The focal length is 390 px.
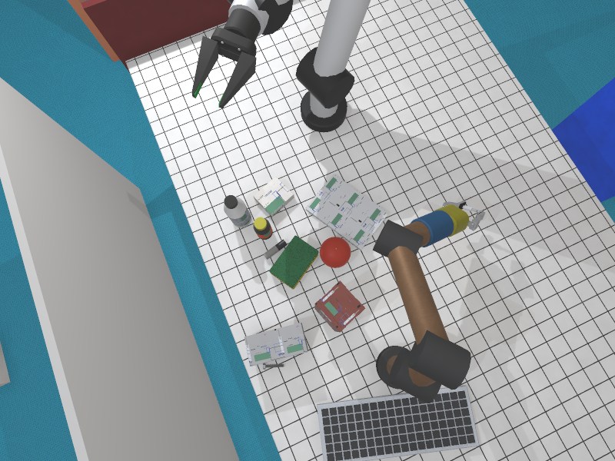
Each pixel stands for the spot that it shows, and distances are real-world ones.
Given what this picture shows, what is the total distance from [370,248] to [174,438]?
0.803 metres

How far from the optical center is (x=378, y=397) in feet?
3.008

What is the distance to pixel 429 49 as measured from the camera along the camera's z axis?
45.72 inches

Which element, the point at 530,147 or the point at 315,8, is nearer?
the point at 530,147

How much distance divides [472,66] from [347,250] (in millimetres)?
683

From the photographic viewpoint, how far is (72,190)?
1.197 meters

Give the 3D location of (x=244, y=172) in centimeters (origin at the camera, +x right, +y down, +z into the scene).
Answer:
(-17.3, -16.0, 107.5)

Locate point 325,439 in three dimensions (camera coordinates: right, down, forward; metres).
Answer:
(0.041, 0.479, 0.893)

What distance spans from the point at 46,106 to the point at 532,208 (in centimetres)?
228.7

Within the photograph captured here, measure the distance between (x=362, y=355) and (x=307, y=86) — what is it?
0.672m

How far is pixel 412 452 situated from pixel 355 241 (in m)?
0.506

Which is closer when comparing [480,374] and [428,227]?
[428,227]

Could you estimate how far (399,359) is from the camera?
0.767 meters

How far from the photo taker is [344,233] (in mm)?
1014

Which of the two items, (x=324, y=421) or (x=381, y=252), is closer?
(x=381, y=252)

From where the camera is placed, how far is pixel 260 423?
5.421 ft

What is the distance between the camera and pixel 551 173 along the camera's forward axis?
3.476 feet

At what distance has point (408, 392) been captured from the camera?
0.742m

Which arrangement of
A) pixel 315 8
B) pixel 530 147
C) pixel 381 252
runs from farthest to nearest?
1. pixel 315 8
2. pixel 530 147
3. pixel 381 252

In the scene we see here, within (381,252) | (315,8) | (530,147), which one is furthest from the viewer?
(315,8)

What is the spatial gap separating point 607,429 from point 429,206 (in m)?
0.658

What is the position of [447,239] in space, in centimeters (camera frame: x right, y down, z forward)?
(36.7, 2.3, 102.0)

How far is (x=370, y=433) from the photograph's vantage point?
2.935 feet
